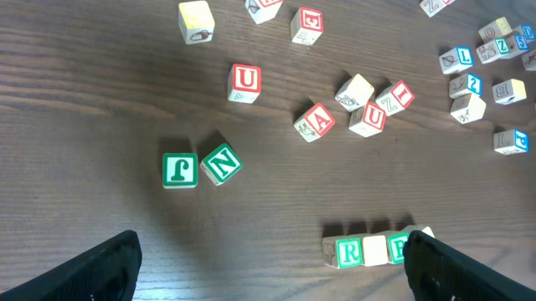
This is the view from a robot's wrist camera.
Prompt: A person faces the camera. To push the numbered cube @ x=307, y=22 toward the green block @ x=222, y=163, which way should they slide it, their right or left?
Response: right

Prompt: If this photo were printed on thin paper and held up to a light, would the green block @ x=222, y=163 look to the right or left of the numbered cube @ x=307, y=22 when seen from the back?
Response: right

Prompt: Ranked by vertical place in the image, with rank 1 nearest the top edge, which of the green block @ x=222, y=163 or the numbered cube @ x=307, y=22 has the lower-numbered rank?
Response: the numbered cube

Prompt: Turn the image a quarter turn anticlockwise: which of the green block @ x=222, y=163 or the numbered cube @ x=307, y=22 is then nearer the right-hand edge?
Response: the green block

